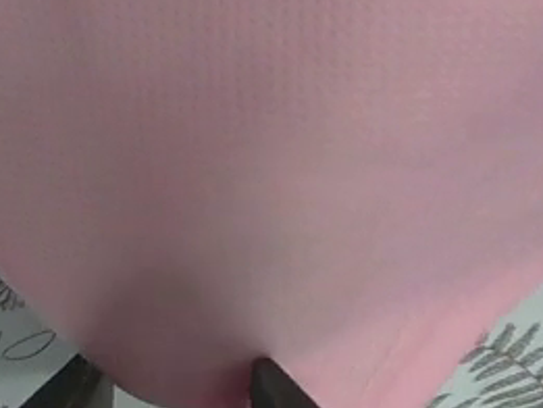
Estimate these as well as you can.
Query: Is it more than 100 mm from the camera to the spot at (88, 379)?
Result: yes
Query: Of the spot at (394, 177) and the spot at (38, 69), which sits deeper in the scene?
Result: The spot at (394, 177) is further away.
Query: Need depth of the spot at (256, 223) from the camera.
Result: Around 133 mm.
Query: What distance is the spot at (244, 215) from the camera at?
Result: Close to 132 mm.
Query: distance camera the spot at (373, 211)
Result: 138 mm.
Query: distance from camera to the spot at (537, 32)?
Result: Somewhere near 125 mm.
